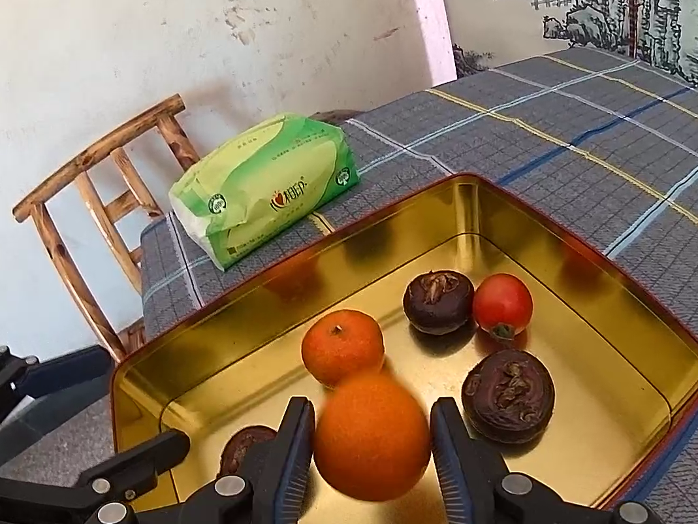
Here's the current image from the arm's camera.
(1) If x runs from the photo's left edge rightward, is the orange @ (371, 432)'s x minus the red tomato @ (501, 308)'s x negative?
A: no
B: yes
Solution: B
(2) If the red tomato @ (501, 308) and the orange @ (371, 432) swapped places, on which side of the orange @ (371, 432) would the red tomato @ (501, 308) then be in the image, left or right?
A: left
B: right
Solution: A
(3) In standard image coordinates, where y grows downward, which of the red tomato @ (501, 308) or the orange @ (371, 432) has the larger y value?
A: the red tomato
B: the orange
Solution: B
